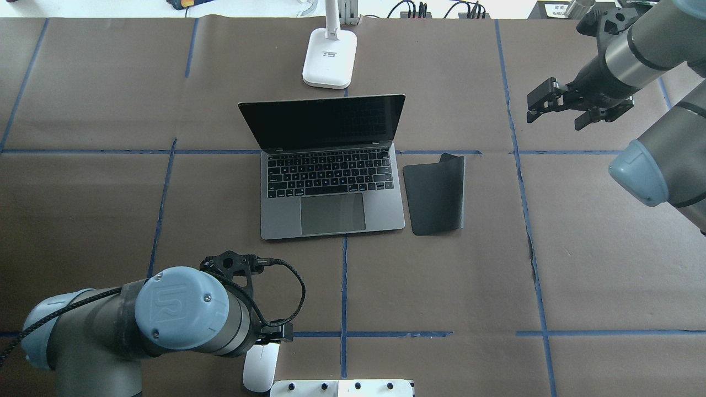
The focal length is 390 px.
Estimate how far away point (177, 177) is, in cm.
86.8
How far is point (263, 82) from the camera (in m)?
0.967
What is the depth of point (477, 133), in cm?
91.8
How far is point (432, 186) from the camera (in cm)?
86.3
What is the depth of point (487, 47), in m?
1.014
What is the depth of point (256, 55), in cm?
99.2
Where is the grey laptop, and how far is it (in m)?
(343, 153), 0.889 m
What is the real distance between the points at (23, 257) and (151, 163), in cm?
31.1
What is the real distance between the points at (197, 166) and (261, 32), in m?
0.408
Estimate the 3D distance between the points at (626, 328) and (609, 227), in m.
0.208
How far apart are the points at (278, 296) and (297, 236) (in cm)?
12.9
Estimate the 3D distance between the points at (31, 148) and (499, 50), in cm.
116.4
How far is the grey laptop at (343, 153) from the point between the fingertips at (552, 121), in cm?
43.0
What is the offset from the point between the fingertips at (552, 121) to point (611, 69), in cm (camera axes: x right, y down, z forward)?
-1.4, -3.3, -18.1
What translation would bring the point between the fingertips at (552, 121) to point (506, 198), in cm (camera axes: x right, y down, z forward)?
-1.7, 13.7, 16.7
